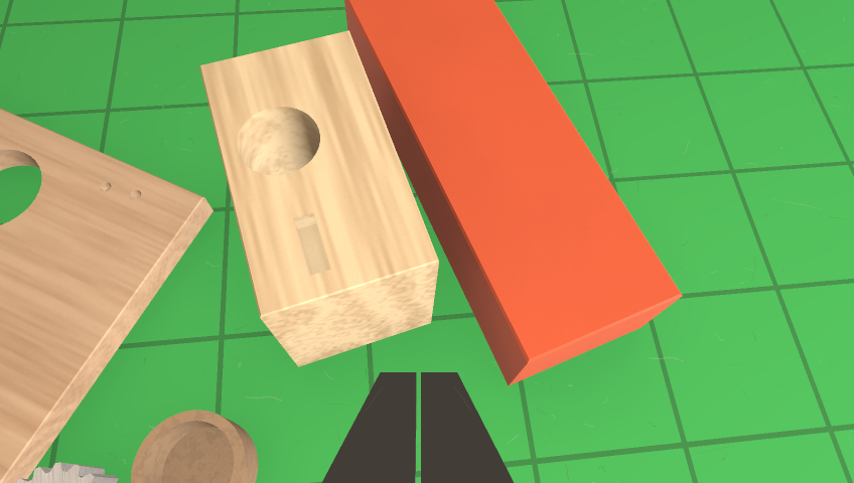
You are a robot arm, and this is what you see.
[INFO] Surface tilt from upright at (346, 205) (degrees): 90
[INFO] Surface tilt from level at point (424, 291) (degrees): 90
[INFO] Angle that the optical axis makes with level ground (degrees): 65
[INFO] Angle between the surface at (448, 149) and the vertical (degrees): 90
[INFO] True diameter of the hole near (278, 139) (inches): 1
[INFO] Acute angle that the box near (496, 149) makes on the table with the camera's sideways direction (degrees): 67
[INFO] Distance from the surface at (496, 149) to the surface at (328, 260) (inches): 3
